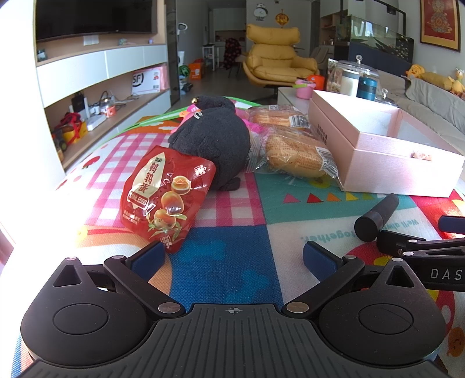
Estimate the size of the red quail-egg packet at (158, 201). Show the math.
Real size ≈ 7.3 cm
Edges: (143, 237), (181, 153)
Apparent size = sqrt((181 - 143)^2 + (237 - 153)^2) = 92 px
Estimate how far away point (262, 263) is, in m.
0.146
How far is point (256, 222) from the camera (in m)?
0.177
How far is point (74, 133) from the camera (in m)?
0.959
